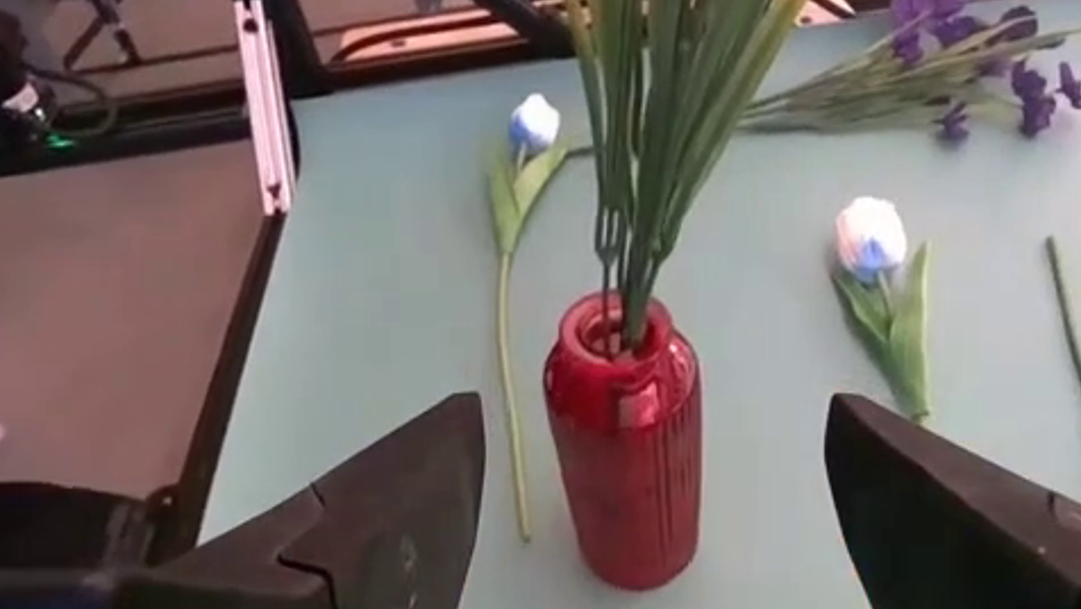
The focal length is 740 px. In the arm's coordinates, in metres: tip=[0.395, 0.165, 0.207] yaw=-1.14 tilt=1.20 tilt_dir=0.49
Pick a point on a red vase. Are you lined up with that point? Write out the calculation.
Red vase: pixel (623, 401)
Where the gripper would land if lowered vertically: below the image
Error right in the image ≈ -0.014 m
Error up in the image ≈ 0.076 m
Image right, in the arm's axes = (cos(yaw), sin(yaw)) = (cos(-1.14), sin(-1.14)) = (0.418, -0.909)
Image up, in the arm's axes = (-sin(yaw), cos(yaw)) = (0.909, 0.418)
Move = error right · image right + error up · image up = -0.014 · (0.418, -0.909) + 0.076 · (0.909, 0.418) = (0.063, 0.044) m
New position = tip + move = (0.395, 0.165) + (0.063, 0.044) = (0.458, 0.209) m
Length of the move = √(0.063² + 0.044²) = 0.077 m
Lined up (within 0.02 m)? 0.077 ≥ 0.02, so no
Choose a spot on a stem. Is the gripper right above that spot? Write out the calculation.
Stem: pixel (503, 280)
Where the gripper would land if lowered vertically: below the image
Error right in the image ≈ -0.092 m
Error up in the image ≈ 0.266 m
Image right, in the arm's axes = (cos(yaw), sin(yaw)) = (cos(-1.14), sin(-1.14)) = (0.418, -0.909)
Image up, in the arm's axes = (-sin(yaw), cos(yaw)) = (0.909, 0.418)
Move = error right · image right + error up · image up = -0.092 · (0.418, -0.909) + 0.266 · (0.909, 0.418) = (0.203, 0.195) m
New position = tip + move = (0.395, 0.165) + (0.203, 0.195) = (0.598, 0.360) m
Length of the move = √(0.203² + 0.195²) = 0.281 m
Lined up (within 0.02 m)? 0.281 ≥ 0.02, so no
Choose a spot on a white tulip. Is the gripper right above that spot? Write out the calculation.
White tulip: pixel (870, 242)
Where the gripper would land if lowered vertically: below the image
Error right in the image ≈ 0.115 m
Error up in the image ≈ 0.245 m
Image right, in the arm's axes = (cos(yaw), sin(yaw)) = (cos(-1.14), sin(-1.14)) = (0.418, -0.909)
Image up, in the arm's axes = (-sin(yaw), cos(yaw)) = (0.909, 0.418)
Move = error right · image right + error up · image up = 0.115 · (0.418, -0.909) + 0.245 · (0.909, 0.418) = (0.271, -0.002) m
New position = tip + move = (0.395, 0.165) + (0.271, -0.002) = (0.666, 0.163) m
Length of the move = √(0.271² + (-0.002)²) = 0.271 m
Lined up (within 0.02 m)? 0.271 ≥ 0.02, so no
